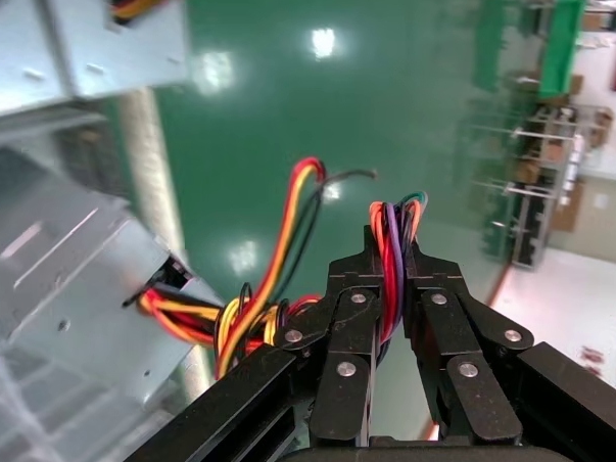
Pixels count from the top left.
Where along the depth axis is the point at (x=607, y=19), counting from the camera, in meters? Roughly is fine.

approximately 3.91 meters

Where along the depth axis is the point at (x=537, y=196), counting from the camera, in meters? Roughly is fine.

approximately 4.80 meters

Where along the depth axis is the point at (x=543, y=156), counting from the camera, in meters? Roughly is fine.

approximately 4.63 meters

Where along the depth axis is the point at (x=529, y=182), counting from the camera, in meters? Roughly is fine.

approximately 4.84 meters

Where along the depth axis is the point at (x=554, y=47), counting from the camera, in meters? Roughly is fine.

approximately 3.84 meters

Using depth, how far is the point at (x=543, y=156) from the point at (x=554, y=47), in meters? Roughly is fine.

approximately 1.22 meters

